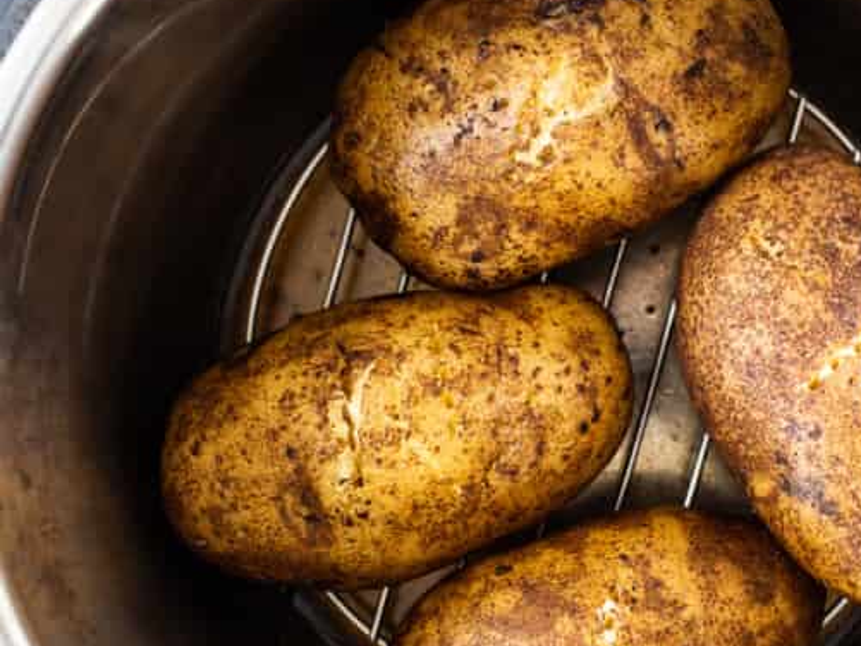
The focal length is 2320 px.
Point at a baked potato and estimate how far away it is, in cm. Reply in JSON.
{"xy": [394, 432], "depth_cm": 56.2}
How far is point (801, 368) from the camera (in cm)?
56.0
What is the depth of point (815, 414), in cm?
55.8
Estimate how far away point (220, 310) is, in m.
0.636
